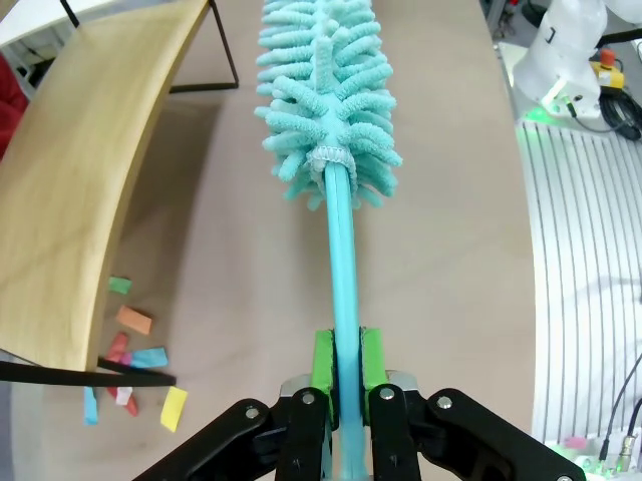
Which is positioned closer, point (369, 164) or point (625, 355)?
point (369, 164)

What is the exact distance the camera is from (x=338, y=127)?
139mm

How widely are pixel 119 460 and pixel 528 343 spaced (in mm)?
485

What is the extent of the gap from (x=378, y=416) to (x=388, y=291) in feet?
0.950

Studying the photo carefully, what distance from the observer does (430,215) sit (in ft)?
1.335

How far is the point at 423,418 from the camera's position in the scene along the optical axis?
0.322ft

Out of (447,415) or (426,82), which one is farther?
(426,82)

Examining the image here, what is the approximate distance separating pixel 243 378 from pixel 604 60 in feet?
3.094

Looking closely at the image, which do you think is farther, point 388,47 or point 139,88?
point 388,47

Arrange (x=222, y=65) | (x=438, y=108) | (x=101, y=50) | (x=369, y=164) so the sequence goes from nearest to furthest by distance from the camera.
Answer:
(x=369, y=164) → (x=101, y=50) → (x=438, y=108) → (x=222, y=65)

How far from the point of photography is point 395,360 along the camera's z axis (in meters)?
0.356

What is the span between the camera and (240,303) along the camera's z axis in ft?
1.248

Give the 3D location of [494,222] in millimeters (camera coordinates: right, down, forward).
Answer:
(199, -29, 402)

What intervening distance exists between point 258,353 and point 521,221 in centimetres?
34.1

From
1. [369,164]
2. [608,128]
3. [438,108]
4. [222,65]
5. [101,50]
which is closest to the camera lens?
[369,164]

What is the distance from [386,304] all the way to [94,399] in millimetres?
359

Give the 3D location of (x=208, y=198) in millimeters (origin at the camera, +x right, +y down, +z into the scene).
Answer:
(-144, -58, 423)

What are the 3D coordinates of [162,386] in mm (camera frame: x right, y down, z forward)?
(-169, 143, 329)

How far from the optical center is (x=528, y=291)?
0.374m

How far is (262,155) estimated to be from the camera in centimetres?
43.9

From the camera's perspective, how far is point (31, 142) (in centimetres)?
27.2

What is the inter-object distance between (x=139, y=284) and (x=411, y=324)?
312 millimetres

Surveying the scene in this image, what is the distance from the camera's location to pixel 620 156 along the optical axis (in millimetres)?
595
